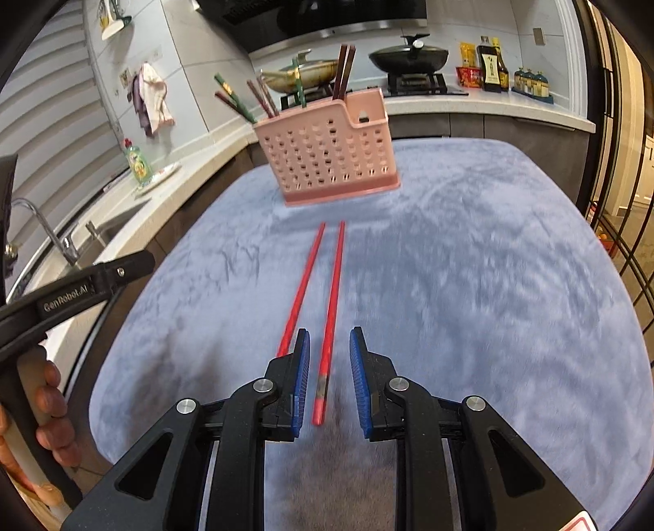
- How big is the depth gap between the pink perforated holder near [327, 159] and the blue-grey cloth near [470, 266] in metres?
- 0.113m
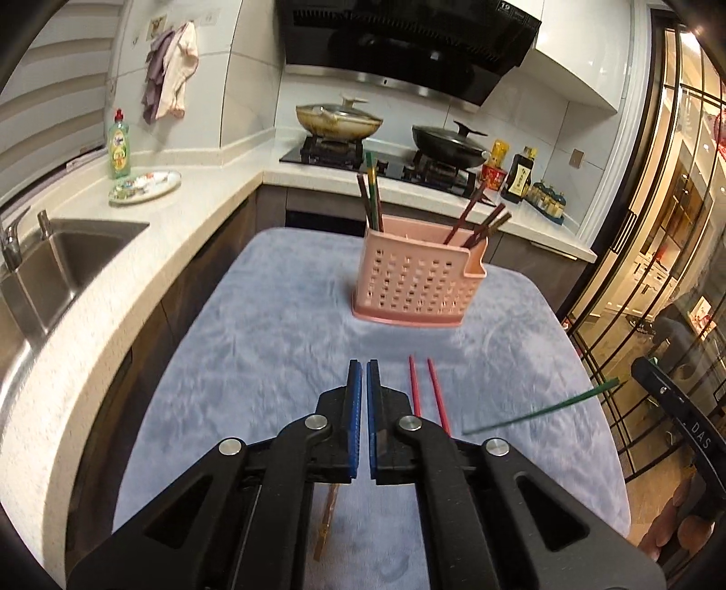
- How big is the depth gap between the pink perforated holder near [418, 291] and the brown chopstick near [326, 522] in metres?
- 0.193m
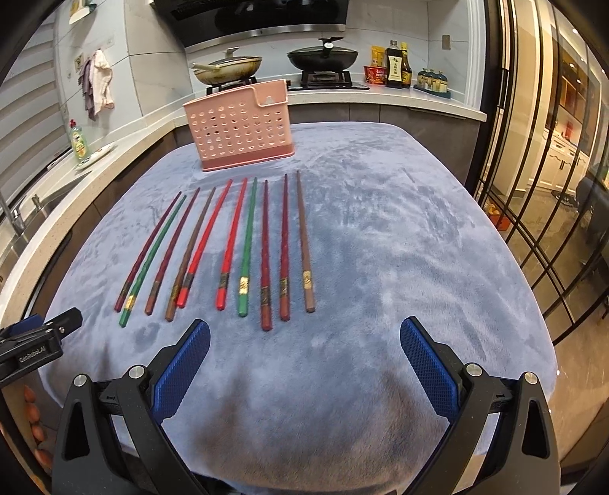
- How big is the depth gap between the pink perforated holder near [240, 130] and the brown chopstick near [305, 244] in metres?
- 0.117m
